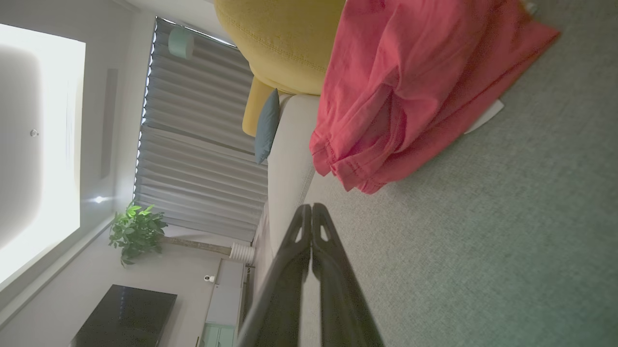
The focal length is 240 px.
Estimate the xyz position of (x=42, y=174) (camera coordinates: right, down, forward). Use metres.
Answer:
(-2.673, -0.186, 2.258)

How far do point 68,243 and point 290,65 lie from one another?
3.954 m

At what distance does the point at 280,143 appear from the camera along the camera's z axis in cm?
120.2

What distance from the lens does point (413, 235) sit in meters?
0.172

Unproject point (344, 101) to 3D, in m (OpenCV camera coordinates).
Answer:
(0.028, -0.075, 0.195)

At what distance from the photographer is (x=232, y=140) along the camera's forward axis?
12.343ft

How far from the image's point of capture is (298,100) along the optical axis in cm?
117.9

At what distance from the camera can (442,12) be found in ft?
0.417

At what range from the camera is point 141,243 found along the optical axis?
10.474ft

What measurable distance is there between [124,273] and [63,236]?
2.752ft

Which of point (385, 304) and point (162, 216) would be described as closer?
point (385, 304)

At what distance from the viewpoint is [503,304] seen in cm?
11.4

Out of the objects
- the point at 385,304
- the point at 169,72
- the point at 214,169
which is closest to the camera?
the point at 385,304

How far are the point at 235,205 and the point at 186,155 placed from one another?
1.118m

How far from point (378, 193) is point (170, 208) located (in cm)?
449.6

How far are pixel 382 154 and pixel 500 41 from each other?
0.087m

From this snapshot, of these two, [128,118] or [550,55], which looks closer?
[550,55]

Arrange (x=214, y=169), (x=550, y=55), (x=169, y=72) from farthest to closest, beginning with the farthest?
(x=214, y=169), (x=169, y=72), (x=550, y=55)

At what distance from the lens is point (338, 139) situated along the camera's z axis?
6.77 inches

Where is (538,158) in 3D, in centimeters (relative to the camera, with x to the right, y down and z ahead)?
(11.3, -1.7, 11.3)

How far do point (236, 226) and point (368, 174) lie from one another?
440.4cm

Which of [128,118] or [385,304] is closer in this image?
[385,304]

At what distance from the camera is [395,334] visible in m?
0.166
